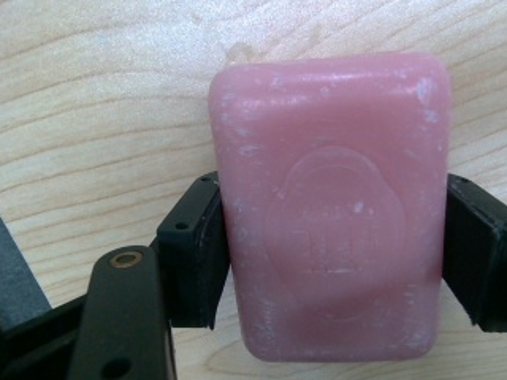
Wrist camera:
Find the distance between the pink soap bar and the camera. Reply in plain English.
About 6.8 centimeters from the camera.
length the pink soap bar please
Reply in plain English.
About 7.0 centimeters.
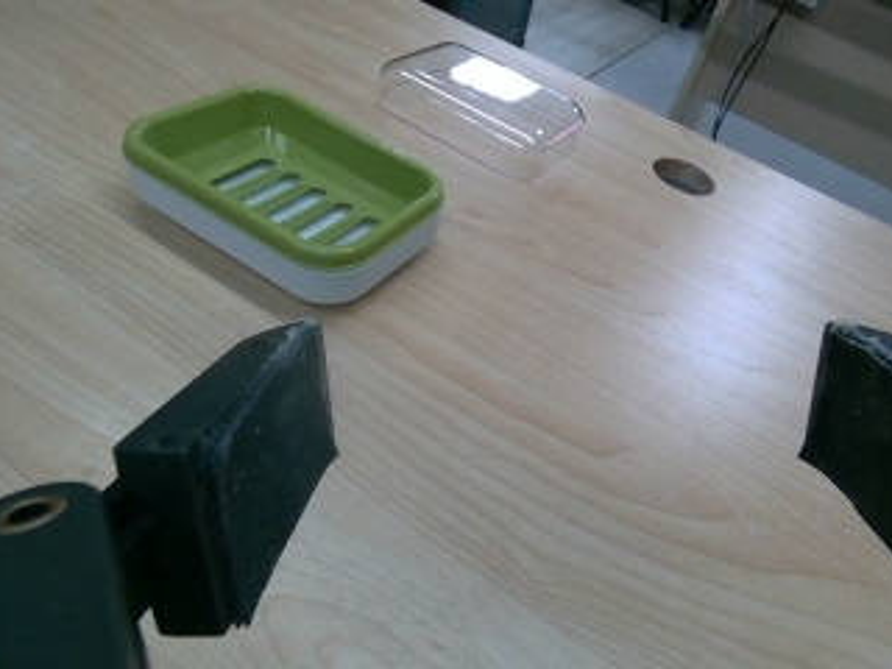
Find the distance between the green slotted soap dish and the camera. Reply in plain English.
About 30.9 centimeters from the camera.
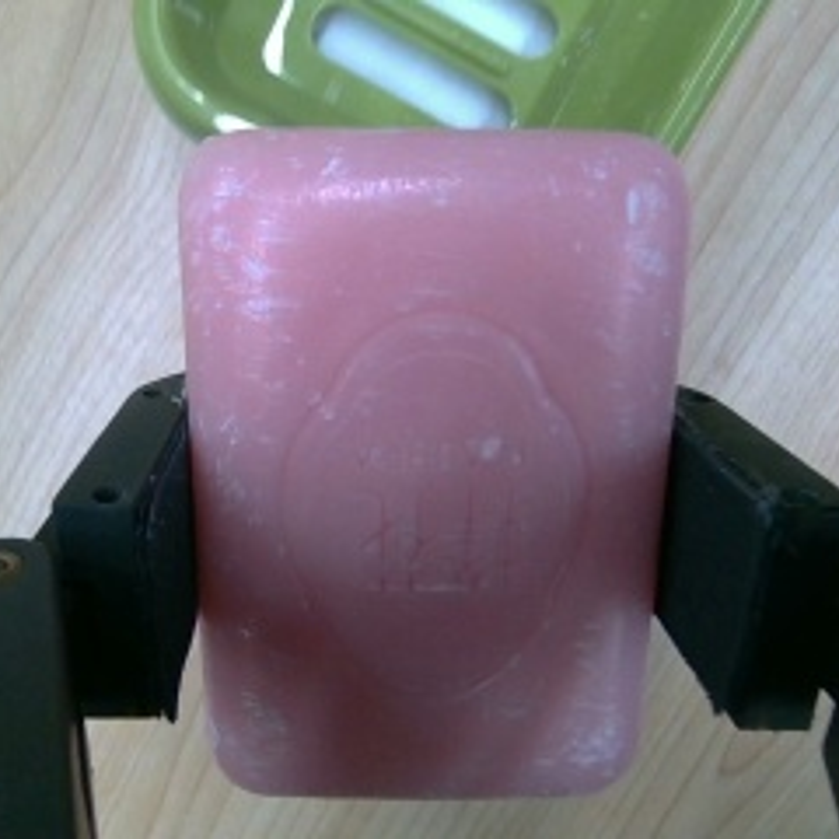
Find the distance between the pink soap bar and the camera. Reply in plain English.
About 7.4 centimeters from the camera.
